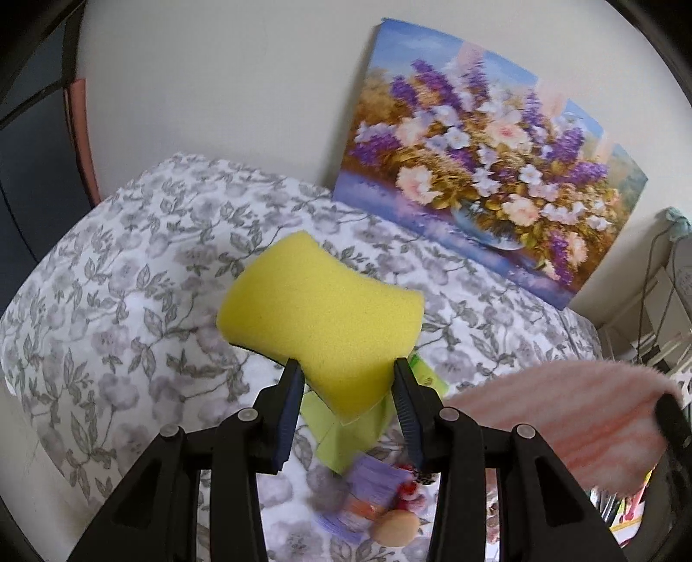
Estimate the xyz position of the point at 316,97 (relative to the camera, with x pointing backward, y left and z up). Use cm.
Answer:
(-41.2, 5.6, 39.3)

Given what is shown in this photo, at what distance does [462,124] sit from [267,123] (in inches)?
15.81

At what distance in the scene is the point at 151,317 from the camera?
290mm

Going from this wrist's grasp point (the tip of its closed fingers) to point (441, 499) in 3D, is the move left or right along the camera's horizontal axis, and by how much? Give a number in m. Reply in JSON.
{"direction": "right", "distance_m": 0.024}

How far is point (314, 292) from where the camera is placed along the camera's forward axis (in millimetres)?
126

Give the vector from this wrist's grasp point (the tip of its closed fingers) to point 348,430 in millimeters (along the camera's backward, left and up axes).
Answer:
(-136, -4, -112)

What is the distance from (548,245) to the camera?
40.9 cm

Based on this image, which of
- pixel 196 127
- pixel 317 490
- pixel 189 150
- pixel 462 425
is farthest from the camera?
pixel 189 150

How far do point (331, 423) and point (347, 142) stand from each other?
0.46 meters

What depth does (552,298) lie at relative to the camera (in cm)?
46.7

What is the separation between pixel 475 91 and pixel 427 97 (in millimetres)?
86

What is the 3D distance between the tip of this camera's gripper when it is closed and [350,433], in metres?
0.18

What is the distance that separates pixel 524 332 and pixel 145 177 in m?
0.91

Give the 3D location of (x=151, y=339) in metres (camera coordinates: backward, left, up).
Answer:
(-0.272, 0.249, -0.055)

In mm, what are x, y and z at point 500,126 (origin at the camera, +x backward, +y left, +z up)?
(-321, -262, 286)

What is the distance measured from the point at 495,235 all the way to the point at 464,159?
0.16m

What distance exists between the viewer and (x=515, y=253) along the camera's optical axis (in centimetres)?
44.9

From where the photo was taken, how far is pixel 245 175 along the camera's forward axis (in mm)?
525

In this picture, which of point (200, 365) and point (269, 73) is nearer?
point (200, 365)

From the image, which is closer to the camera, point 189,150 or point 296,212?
point 296,212

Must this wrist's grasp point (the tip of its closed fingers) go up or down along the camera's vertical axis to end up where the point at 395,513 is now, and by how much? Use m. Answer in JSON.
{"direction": "down", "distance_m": 0.177}

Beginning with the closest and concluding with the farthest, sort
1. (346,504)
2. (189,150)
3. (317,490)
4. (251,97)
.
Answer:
1. (346,504)
2. (317,490)
3. (251,97)
4. (189,150)

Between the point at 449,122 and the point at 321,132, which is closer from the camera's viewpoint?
the point at 449,122

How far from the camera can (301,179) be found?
0.55m

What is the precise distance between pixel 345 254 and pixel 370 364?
0.33 m

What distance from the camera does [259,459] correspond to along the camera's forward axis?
0.210ft

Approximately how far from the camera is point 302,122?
0.46 m
